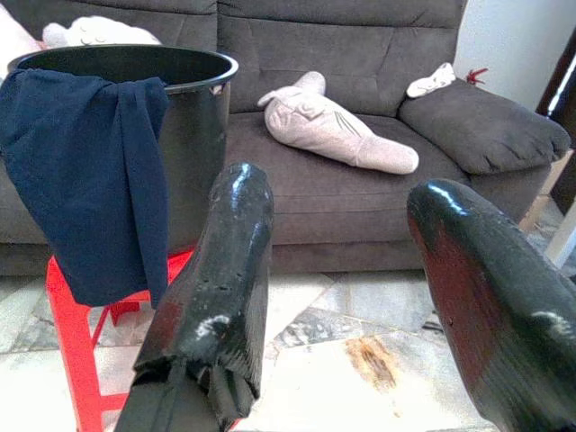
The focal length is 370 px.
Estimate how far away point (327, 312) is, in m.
1.09
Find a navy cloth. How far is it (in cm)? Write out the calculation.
Location: (78, 135)
Edge pixels: (17, 187), (166, 188)
Size in pixels = √((166 − 17)² + (188 − 187)²) = 149 px
Real size ≈ 17.1 cm
Depth = focal length × real size / size in pixels = 370 × 17.1 / 149 = 42.5 cm
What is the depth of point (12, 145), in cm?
41.0
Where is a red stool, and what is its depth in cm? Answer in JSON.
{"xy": [76, 342], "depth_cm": 61.6}
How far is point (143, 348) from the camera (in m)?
0.07
